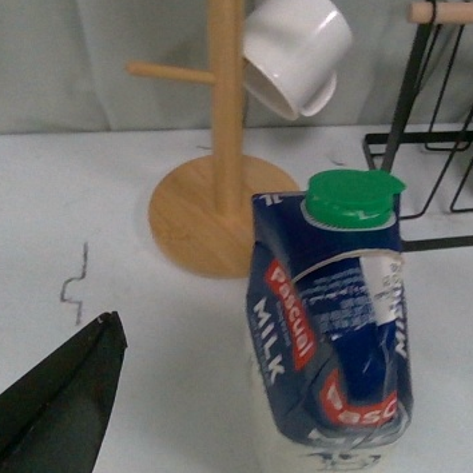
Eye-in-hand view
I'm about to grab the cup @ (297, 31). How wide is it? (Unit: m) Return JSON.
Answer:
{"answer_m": 0.082}
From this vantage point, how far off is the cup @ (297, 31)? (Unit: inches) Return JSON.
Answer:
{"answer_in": 13.1}
